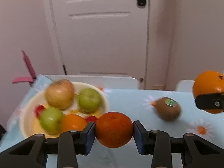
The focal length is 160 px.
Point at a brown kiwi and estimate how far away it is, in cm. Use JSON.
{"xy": [168, 109], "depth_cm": 31.9}
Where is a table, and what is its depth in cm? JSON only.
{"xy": [219, 133], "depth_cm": 29.0}
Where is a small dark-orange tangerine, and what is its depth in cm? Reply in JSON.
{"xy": [114, 129], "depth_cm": 13.1}
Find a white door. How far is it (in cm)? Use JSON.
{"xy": [100, 5], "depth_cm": 107.5}
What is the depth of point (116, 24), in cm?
115.7
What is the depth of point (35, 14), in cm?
99.2
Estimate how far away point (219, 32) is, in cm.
43.2
